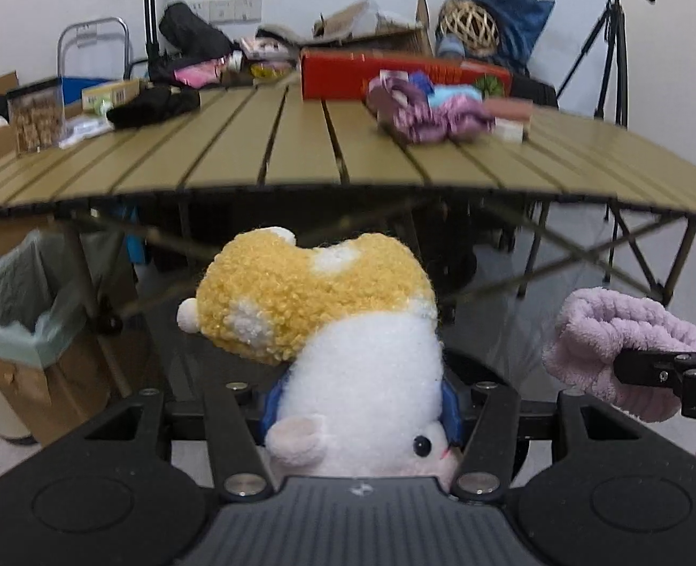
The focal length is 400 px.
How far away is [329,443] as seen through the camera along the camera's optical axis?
0.09m

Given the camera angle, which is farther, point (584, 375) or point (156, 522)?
point (584, 375)

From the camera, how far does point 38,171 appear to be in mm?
316

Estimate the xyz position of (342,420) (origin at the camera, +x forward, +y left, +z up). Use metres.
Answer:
(0.098, 0.001, -0.035)

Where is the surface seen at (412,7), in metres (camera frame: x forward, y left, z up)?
(1.104, -0.210, 0.926)

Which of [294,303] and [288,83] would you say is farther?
[288,83]

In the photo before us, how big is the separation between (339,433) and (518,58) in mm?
1289

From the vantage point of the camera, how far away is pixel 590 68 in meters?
1.22

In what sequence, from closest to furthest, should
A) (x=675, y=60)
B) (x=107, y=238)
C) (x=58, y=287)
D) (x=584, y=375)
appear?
(x=584, y=375), (x=107, y=238), (x=58, y=287), (x=675, y=60)

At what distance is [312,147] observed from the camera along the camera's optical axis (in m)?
0.34

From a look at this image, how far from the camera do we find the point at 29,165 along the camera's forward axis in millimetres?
338

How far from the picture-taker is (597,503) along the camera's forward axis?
0.156ft

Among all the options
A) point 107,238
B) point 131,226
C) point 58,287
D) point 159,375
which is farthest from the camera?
point 159,375

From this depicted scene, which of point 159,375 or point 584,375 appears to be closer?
point 584,375

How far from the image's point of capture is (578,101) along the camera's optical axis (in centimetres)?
130.5

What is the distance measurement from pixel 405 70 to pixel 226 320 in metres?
0.52

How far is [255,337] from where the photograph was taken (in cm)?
14.6

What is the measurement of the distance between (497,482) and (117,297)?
54.7 centimetres

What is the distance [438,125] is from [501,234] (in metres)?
0.95

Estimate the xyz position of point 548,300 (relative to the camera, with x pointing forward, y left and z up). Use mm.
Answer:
(1001, -550, -51)

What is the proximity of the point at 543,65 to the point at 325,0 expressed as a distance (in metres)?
0.85

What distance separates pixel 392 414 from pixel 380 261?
0.07 meters

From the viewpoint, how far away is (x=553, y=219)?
144.7 centimetres
